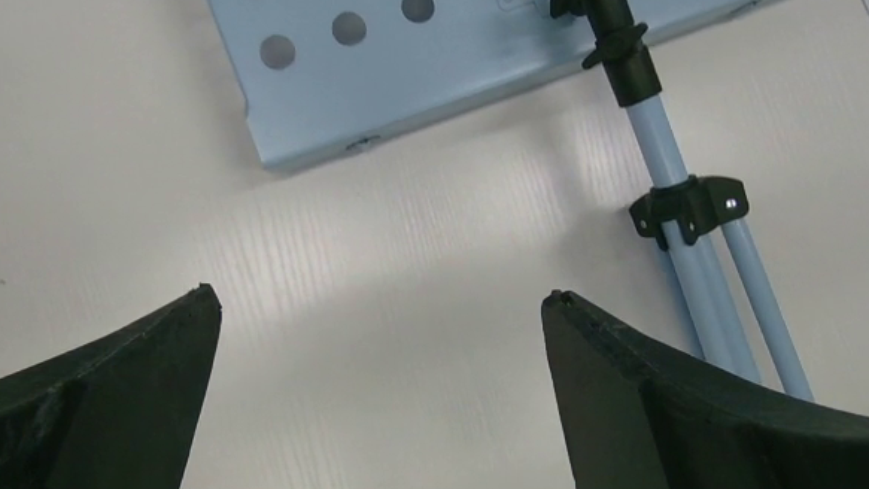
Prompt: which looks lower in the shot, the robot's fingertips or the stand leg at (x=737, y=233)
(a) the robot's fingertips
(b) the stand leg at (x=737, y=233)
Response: a

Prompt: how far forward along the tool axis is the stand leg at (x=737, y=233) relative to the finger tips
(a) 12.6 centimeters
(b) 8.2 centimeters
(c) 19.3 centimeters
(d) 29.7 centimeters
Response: a

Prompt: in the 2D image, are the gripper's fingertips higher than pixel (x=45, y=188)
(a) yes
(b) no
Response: b

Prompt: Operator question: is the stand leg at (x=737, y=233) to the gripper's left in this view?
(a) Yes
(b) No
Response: b

